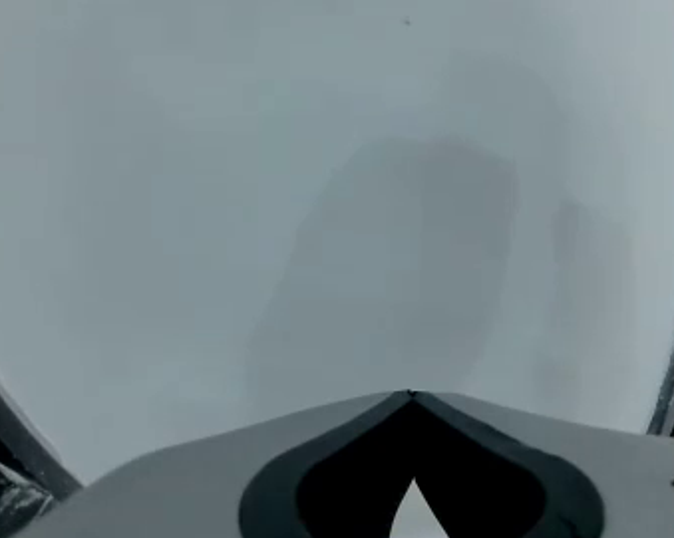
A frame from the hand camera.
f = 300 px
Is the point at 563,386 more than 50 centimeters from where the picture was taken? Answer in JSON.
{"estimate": false}
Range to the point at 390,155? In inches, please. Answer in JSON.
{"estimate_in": 9.7}
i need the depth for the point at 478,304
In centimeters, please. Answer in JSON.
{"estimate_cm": 27.5}
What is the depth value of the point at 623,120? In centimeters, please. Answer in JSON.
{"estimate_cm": 26.4}
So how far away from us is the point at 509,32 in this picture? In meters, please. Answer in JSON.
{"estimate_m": 0.236}
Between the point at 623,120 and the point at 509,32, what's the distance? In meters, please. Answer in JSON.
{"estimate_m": 0.221}
